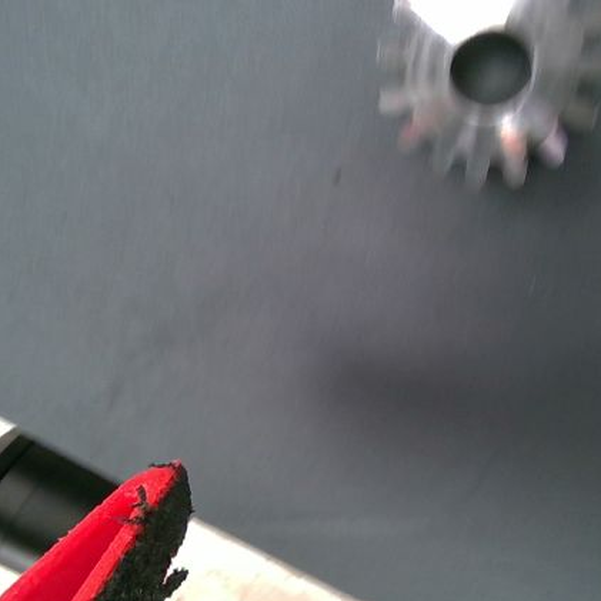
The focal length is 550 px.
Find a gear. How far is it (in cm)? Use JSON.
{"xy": [496, 89], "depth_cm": 11.6}
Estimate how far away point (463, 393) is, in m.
0.16
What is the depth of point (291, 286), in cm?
15.4
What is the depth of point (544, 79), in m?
0.11
